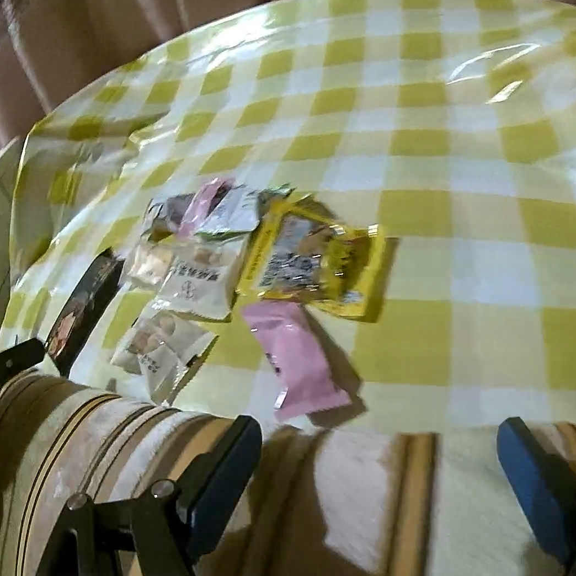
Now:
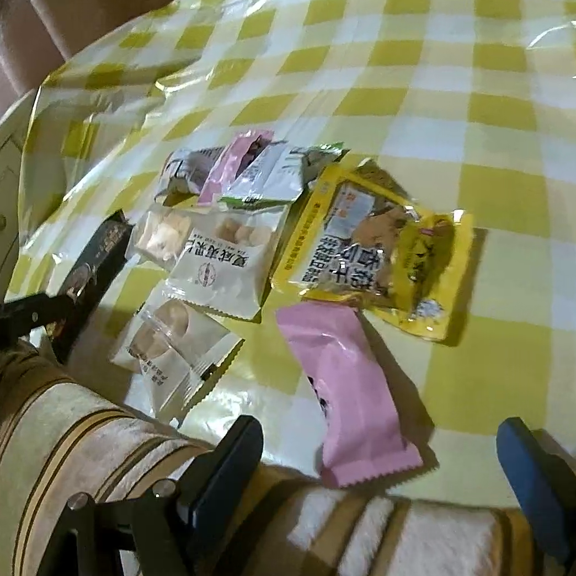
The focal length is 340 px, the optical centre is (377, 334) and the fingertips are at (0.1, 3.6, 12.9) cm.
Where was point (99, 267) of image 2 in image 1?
[96, 293]
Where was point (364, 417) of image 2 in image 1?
[304, 371]
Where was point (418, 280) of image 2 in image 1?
[343, 277]
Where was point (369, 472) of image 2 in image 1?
[309, 409]
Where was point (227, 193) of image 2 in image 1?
[200, 229]
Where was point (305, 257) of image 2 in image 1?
[261, 269]
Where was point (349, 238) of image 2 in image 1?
[293, 252]
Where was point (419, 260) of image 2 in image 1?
[343, 262]
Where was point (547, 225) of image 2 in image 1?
[450, 228]
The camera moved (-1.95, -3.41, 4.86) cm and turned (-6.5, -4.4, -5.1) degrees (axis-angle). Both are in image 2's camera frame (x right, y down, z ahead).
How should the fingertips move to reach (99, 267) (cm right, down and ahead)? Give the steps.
Match in image 1: (96, 293)
Lens distortion: too large to triangulate
Depth by eye ≈ 18.9 cm
Right of the camera ≈ -21.1 cm
Down from the camera ≈ -5.0 cm
Offset = (right, down, depth) - fingertips = (-21.1, -5.0, 18.9) - (0.1, 3.6, 12.9) = (-21.2, -8.6, 6.0) cm
Would the fingertips close on that exact spot? no
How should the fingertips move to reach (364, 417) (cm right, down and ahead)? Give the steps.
Match in image 1: (304, 371)
Lens distortion: small
Without the rotation = (304, 371) rotated by (6.5, 4.4, 5.1) degrees = (330, 327)
Disparity in y = 327 - 417 = -90 px
Pixels from centre = 327 - 334 = -7 px
Depth = (focal length * move down - pixels from centre * move ahead) / disparity = (340 * (-3.41) - (-7) * 4.86) / (-90) = (-1159.4 - (-34.02)) / (-90) = -1125.38 / (-90) = 12.5 cm
Right of the camera = (x - centre x) * depth / focal length = (364 - 377) * 12.5 / 340 = -0.5 cm
Down from the camera = (y - centre y) * depth / focal length = (417 - 334) * 12.5 / 340 = 3.1 cm
Offset = (right, down, depth) - fingertips = (-0.5, 3.1, 12.5) - (0.1, 3.6, 12.9) = (-0.6, -0.5, -0.4) cm
Would the fingertips close on that exact spot? yes
